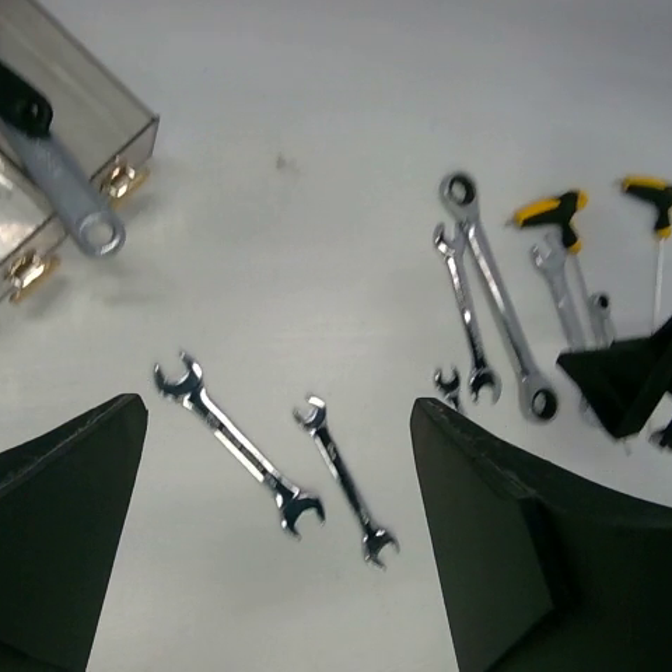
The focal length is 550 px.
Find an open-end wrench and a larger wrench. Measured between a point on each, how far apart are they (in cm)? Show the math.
Open-end wrench: pixel (377, 538), depth ≈ 43.0 cm
Larger wrench: pixel (538, 402), depth ≈ 48.0 cm
Difference in the image plane ≈ 18.0 cm
Depth difference = 48.0 − 43.0 = 5.0 cm
Distance = √(difference in the image plane² + depth difference²) = √(18.0² + 5.0²) = 18.7 cm
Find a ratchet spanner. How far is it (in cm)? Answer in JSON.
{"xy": [97, 230], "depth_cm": 29.3}
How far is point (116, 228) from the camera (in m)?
0.295
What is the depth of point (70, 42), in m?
0.369
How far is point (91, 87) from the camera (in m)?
0.372
